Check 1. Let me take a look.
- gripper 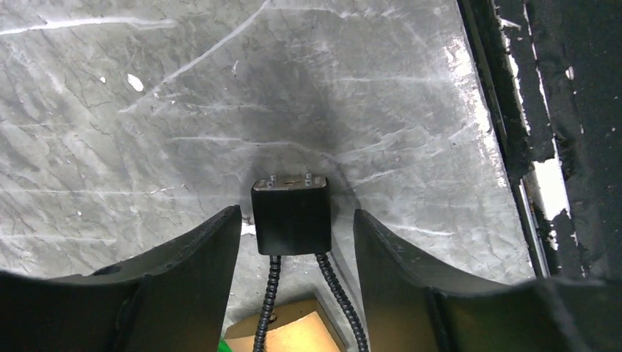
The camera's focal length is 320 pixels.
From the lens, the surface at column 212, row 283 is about 10.6 centimetres away.
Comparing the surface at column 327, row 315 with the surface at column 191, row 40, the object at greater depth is the surface at column 327, row 315.
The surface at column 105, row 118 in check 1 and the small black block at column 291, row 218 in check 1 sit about 10.0 centimetres from each other.
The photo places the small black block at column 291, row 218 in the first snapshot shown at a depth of 13.5 centimetres.
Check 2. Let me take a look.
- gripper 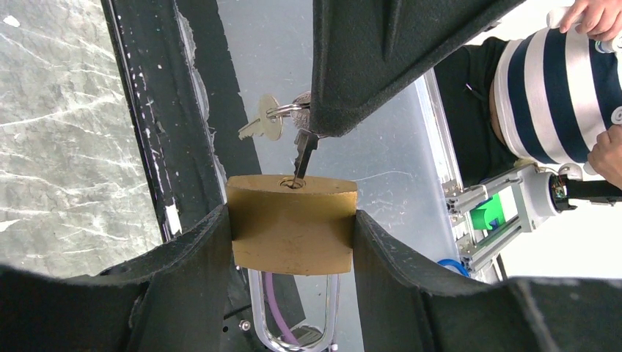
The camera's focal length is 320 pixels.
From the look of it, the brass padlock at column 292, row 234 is 13.7 centimetres from the camera.
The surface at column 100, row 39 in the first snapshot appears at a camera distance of 13.5 centimetres.
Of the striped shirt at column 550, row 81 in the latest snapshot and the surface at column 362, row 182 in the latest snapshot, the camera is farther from the striped shirt at column 550, row 81 in the latest snapshot.
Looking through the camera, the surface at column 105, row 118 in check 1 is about 14.8 centimetres away.
